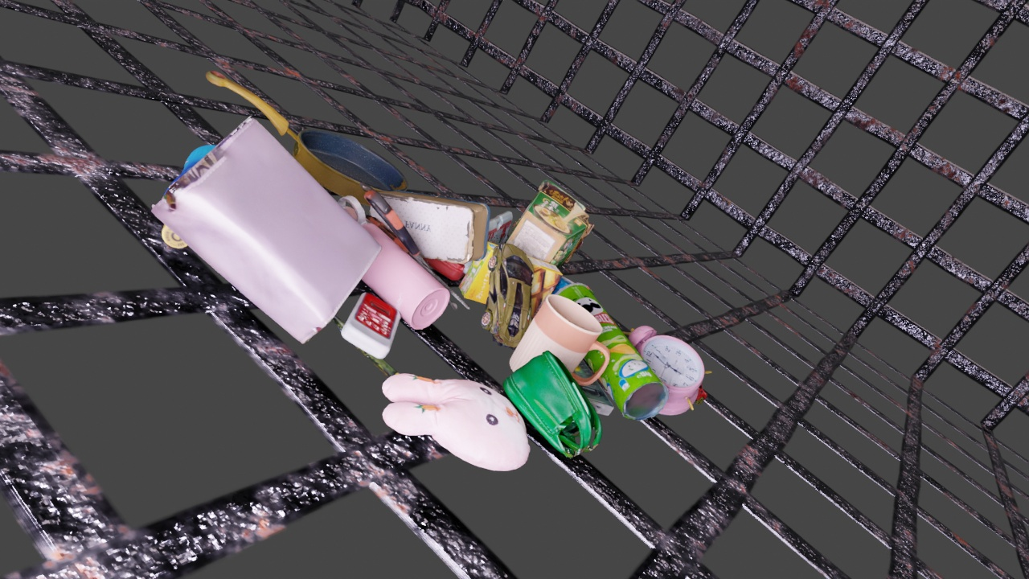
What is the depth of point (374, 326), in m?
0.830
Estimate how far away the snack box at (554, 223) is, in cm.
120.1
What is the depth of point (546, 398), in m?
0.802
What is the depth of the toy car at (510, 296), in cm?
104.0
